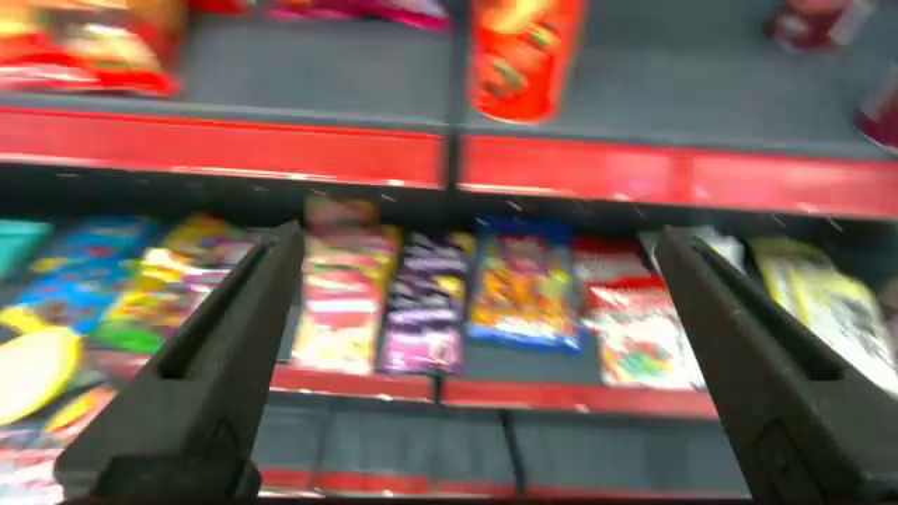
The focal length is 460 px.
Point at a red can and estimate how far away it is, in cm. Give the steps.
Pixel: (522, 56)
Endpoints: (471, 58), (570, 62)
Span in pixels = √((570 - 471)² + (62 - 58)²) = 99 px
Physical span ≈ 6.9 cm
Depth = focal length · physical span / span in pixels = 460 · 6.9 / 99 = 32.1 cm
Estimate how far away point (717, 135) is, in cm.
32.5
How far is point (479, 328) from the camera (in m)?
0.66
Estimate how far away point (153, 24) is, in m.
0.35
